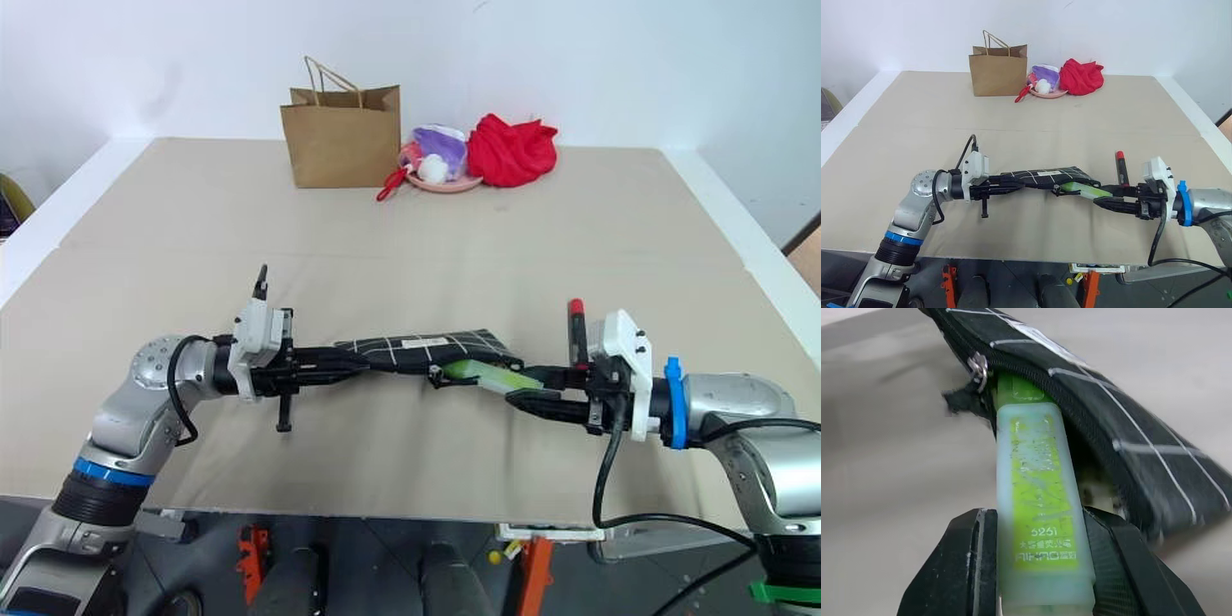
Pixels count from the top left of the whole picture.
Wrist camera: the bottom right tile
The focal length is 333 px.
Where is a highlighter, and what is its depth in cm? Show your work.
Location: (1038, 502)
Edge pixels: (998, 496), (1079, 494)
Size in pixels = sqrt((1079 - 998)**2 + (496 - 494)**2) = 81 px
Actual size ~ 2.3 cm
Distance = focal length * actual size / size in pixels = 333 * 2.3 / 81 = 9.5 cm
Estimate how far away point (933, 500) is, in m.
0.204
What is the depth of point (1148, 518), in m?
0.103
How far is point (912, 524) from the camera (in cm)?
19.6
